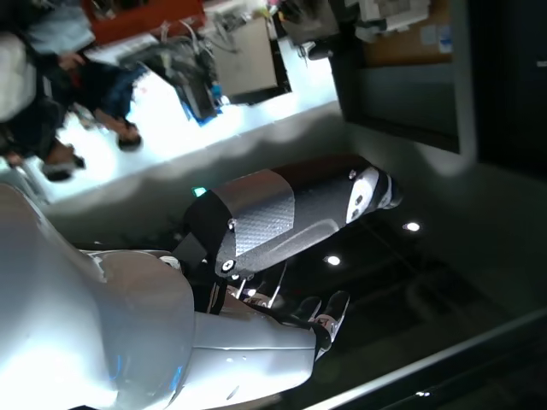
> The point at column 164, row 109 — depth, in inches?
195.9 inches from the camera.
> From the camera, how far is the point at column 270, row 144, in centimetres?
Looks like 536.8 centimetres.
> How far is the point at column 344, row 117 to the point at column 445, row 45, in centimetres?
Approximately 192.3 centimetres.
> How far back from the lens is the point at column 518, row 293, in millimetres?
Roughly 3322 millimetres from the viewpoint.
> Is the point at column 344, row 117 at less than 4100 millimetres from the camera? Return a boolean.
false
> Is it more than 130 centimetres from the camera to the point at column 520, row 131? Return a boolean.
true
